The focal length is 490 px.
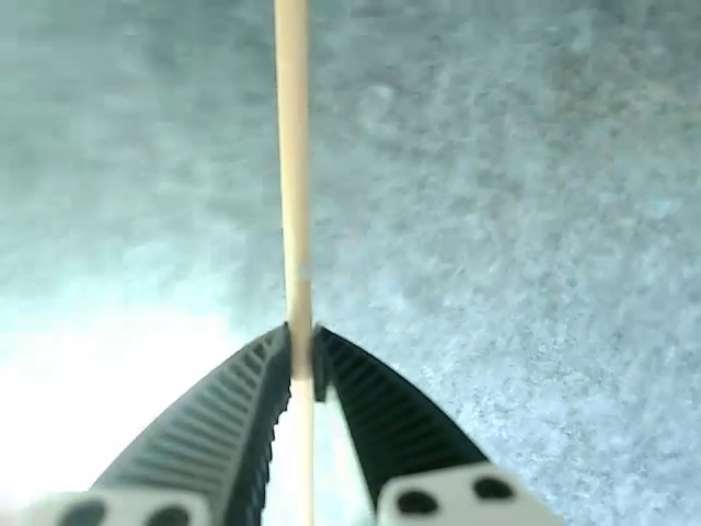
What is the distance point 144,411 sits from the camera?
0.27m

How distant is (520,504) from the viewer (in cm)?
7.2

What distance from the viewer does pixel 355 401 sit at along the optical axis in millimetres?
103

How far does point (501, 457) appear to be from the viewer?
10.04 inches

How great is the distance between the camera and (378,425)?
9.5cm

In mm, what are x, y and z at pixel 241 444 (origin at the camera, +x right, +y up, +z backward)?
(-19, -32, -88)

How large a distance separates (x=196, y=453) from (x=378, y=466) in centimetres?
3.2

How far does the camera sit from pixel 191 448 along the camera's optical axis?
0.09 metres

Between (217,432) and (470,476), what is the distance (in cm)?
4.6

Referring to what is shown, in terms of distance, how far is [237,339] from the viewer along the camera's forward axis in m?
0.24

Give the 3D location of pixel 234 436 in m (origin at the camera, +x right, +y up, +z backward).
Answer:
(-0.020, -0.031, -0.090)

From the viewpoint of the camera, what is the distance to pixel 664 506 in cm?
26.6

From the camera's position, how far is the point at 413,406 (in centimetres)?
10.0

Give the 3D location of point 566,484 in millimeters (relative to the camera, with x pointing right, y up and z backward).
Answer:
(115, -116, -260)
